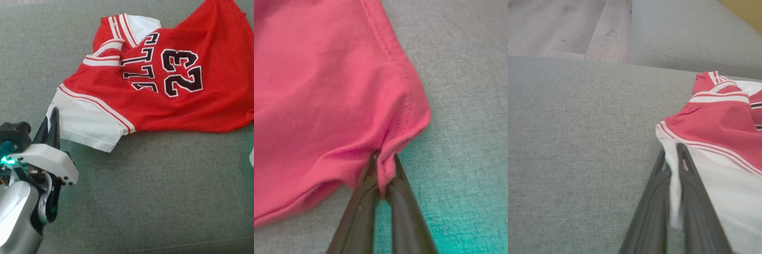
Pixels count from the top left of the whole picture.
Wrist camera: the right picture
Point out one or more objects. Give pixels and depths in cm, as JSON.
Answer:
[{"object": "wooden floor", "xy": [536, 25], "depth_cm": 130.9}]

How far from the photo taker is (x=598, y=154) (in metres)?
0.17

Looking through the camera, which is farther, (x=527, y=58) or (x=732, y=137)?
(x=527, y=58)

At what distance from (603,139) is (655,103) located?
0.09 meters

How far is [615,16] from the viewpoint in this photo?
1.60 meters

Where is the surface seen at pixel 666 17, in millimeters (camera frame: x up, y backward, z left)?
(376, -591, -107)

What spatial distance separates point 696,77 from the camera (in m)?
0.29

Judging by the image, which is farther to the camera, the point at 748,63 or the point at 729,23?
the point at 729,23

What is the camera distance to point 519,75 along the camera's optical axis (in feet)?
0.88

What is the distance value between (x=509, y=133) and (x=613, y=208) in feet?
0.42

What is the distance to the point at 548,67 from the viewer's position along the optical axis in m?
0.29

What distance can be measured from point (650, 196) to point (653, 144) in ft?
0.38

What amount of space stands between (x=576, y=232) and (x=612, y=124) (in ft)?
0.35

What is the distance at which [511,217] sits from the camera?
0.14 meters

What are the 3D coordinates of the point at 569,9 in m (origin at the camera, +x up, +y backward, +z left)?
(0.975, -1.583, 0.536)

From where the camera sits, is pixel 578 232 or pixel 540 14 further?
pixel 540 14

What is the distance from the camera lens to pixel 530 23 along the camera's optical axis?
4.329 feet

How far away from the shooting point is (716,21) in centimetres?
61.0
